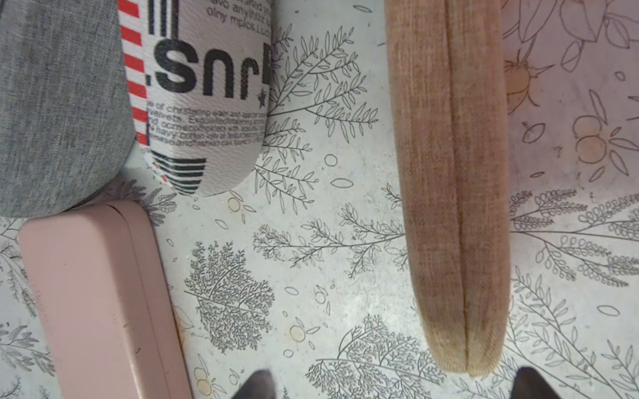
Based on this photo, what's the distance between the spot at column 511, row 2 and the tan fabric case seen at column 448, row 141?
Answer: Roughly 8cm.
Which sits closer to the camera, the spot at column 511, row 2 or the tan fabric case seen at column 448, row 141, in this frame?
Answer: I'd say the tan fabric case seen at column 448, row 141.
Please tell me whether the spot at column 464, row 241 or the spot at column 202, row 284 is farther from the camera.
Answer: It would be the spot at column 202, row 284.
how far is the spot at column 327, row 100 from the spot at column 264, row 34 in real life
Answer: Roughly 3cm.
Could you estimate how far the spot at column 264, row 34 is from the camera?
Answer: The depth is 16cm.
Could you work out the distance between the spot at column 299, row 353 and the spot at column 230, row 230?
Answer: ~7cm
